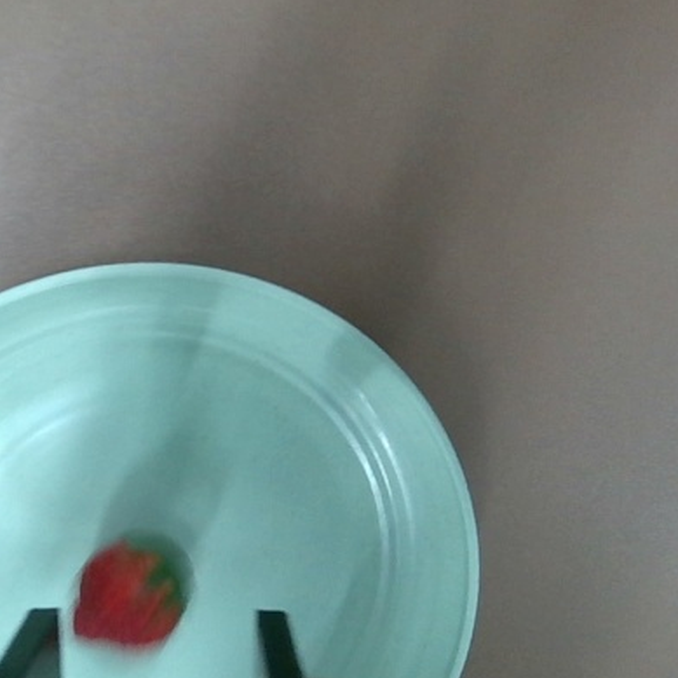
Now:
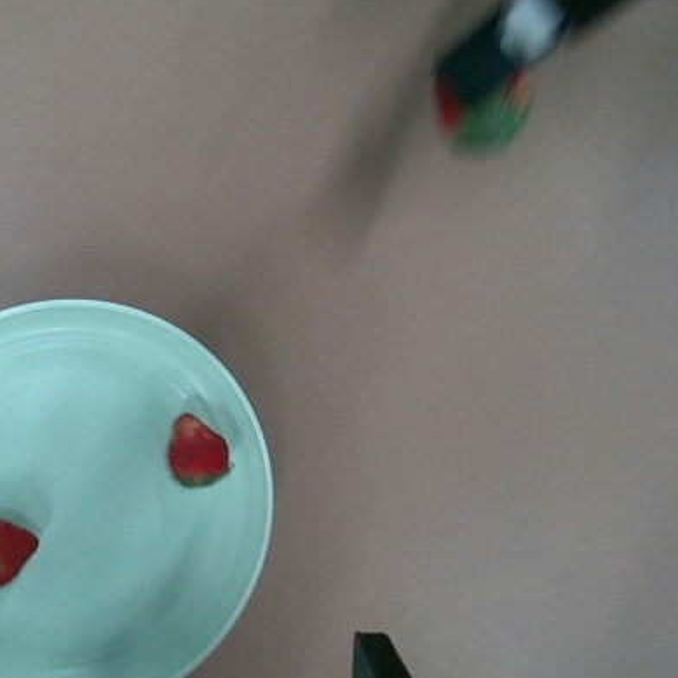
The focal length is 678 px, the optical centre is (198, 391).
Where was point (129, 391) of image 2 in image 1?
[220, 394]
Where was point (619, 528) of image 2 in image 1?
out of view
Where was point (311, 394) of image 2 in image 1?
[534, 352]
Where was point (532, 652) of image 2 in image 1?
out of view
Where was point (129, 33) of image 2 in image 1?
out of view
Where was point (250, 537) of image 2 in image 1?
[445, 610]
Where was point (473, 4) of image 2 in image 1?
out of view
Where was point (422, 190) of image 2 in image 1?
out of view
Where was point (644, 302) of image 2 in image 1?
out of view
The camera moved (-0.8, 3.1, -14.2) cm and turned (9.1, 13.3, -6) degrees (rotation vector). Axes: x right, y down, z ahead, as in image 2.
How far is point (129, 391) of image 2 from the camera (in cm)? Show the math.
In image 1: (220, 394)
Lens distortion: small
Without the rotation = (220, 394) rotated by (-9.1, -13.3, 6) degrees = (54, 498)
Disparity in y = 498 - 391 = 107 px
Pixels from centre = 498 - 391 = 107 px
Depth = (focal length * move down - pixels from centre * move ahead) / disparity = (678 * 3.1 - 107 * (-14.2)) / 107 = (2101.8 - (-1519.4)) / 107 = 3621.2 / 107 = 33.8 cm
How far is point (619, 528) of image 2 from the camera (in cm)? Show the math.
In image 1: out of view, so can't triangulate
Estimated depth ≈ 47.2 cm
